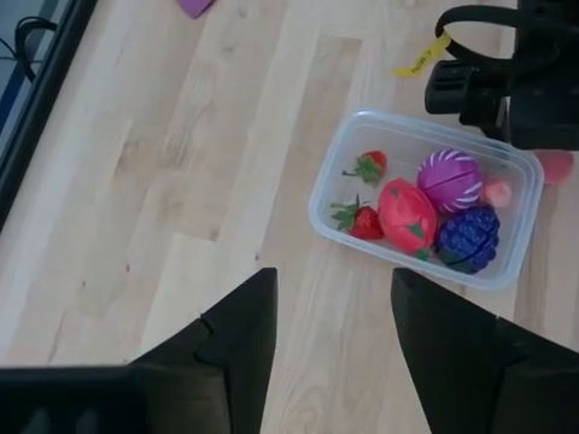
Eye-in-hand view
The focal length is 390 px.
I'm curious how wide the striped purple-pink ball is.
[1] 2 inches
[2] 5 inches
1
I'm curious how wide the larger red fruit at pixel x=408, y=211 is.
2 inches
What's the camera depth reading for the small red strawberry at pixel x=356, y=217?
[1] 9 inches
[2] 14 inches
2
